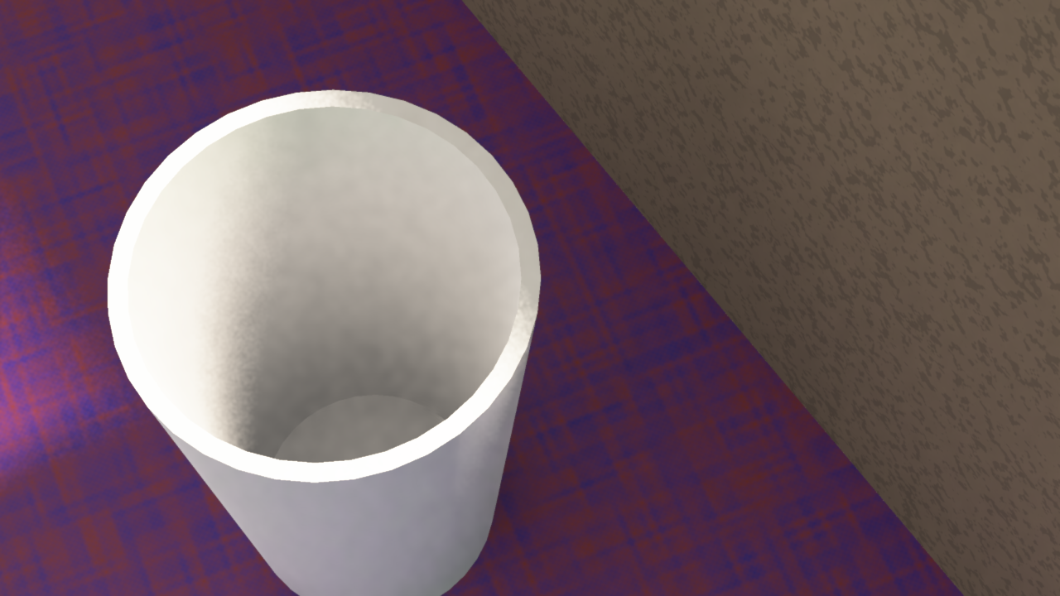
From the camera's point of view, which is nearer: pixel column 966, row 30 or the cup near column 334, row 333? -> Pixel column 966, row 30
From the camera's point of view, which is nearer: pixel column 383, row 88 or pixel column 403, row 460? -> Pixel column 403, row 460
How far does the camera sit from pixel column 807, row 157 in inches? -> Around 15.2in
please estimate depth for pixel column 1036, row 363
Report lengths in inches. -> Around 13.9in
